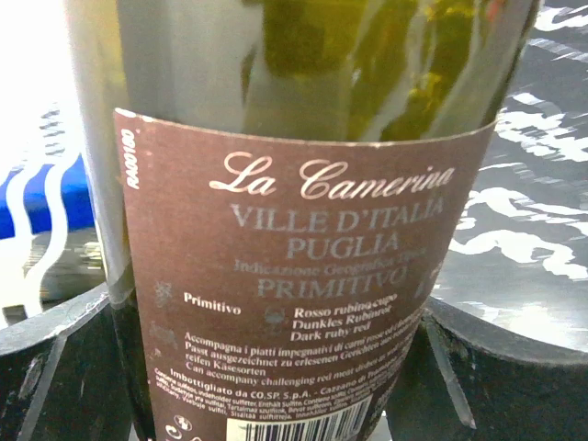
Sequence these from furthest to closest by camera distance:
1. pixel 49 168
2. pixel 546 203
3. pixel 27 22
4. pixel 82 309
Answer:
pixel 27 22
pixel 49 168
pixel 546 203
pixel 82 309

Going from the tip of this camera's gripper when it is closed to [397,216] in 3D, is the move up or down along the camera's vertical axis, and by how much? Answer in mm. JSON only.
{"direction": "up", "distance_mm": 20}

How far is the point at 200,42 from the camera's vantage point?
48 millimetres

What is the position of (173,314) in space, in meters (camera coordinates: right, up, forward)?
(-0.021, -0.016, 0.066)

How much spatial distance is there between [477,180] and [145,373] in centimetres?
35.1

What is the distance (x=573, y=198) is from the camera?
340mm

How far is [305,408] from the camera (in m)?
0.075

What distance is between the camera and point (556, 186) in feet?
1.138

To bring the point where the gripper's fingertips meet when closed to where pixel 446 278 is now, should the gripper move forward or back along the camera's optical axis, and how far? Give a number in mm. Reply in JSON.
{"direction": "forward", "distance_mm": 184}

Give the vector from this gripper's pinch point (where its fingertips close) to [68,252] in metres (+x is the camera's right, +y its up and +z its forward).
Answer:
(-0.186, -0.009, 0.187)

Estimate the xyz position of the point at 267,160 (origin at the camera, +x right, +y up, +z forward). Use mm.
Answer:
(-3, 8, 52)

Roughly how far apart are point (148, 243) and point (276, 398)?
0.118 ft

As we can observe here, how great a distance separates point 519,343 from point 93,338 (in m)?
0.095

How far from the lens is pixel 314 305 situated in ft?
0.207

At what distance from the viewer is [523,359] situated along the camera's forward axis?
2.54 inches

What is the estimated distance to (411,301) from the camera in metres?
0.074

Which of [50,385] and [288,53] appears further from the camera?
[50,385]

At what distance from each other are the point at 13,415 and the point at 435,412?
0.087 meters

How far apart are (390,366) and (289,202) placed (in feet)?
0.155

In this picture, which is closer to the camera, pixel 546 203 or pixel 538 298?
pixel 538 298

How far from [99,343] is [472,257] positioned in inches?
12.12

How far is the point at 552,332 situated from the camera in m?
0.300

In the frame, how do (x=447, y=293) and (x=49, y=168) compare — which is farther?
(x=49, y=168)

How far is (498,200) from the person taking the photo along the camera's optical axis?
0.352 metres

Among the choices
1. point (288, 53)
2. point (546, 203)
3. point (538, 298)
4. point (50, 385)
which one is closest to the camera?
point (288, 53)

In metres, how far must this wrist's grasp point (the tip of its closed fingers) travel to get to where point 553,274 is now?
0.272

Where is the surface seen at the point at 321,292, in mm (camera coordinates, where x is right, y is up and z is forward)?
(4, -11, 62)
